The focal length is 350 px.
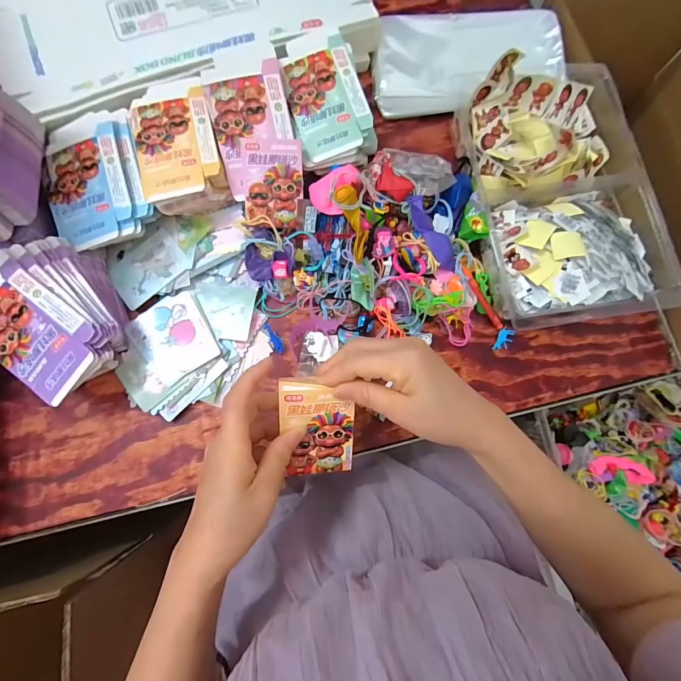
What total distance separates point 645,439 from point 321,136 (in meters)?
0.75

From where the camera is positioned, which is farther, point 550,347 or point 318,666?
point 550,347

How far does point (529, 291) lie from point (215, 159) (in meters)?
0.38

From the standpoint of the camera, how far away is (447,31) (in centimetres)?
48.8

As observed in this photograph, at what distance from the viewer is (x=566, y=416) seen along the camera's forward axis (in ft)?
2.18

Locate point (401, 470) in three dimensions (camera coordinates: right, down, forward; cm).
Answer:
(7.3, 15.6, 41.8)

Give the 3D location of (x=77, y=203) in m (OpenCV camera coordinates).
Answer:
(-0.289, -0.150, 0.384)

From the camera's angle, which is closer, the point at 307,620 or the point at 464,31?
the point at 307,620

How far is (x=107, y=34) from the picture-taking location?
41.6 cm

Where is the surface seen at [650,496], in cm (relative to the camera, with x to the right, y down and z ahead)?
(53.8, 27.1, 60.8)

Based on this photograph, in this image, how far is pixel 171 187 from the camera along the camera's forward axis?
0.38m

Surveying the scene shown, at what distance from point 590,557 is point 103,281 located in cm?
53.3

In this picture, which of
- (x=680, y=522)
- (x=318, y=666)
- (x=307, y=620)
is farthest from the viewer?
(x=680, y=522)

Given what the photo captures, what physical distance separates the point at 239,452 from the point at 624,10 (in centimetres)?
103.4

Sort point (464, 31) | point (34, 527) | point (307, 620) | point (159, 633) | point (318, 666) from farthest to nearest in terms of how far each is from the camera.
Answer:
point (464, 31), point (34, 527), point (159, 633), point (307, 620), point (318, 666)

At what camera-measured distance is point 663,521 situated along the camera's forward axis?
60.4cm

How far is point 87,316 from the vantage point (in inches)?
13.55

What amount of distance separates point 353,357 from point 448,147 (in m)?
0.37

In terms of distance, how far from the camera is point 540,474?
0.27 m

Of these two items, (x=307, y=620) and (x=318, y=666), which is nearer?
(x=318, y=666)

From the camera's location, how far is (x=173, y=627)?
0.840ft

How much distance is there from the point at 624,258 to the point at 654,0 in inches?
24.49

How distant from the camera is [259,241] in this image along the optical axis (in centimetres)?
39.8
